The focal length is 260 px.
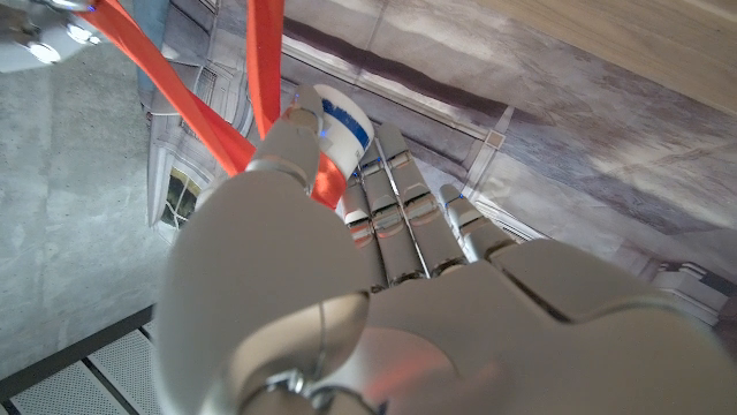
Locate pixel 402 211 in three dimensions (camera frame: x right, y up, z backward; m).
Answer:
(0.018, 0.001, -0.118)

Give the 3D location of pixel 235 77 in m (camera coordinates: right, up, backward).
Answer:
(-0.335, 0.330, -0.674)

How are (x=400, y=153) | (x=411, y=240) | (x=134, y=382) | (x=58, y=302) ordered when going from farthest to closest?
(x=134, y=382)
(x=58, y=302)
(x=400, y=153)
(x=411, y=240)

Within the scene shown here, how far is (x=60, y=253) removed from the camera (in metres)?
0.842

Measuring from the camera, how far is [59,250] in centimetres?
83.6

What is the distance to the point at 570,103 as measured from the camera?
43.7 centimetres

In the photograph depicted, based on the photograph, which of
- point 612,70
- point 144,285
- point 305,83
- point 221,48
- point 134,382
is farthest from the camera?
point 144,285

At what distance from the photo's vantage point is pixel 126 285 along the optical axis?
44.28 inches

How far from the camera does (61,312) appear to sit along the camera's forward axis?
3.079 ft

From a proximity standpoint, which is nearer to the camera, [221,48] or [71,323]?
[221,48]

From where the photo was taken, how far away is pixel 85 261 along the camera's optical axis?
3.045 ft

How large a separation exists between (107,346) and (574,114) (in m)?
1.748

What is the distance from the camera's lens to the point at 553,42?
0.441m

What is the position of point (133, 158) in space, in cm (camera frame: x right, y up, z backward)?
(-80.4, 18.0, -89.6)

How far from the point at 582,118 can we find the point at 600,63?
84 millimetres

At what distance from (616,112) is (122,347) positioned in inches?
70.32

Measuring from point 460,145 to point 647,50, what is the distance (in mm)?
263

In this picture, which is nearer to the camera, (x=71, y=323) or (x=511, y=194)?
(x=511, y=194)

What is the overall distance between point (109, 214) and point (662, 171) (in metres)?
1.484

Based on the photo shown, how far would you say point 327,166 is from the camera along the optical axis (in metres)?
0.124

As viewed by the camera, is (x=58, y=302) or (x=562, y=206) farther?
(x=58, y=302)

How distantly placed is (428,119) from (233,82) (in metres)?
0.527

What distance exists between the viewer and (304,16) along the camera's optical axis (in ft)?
1.904
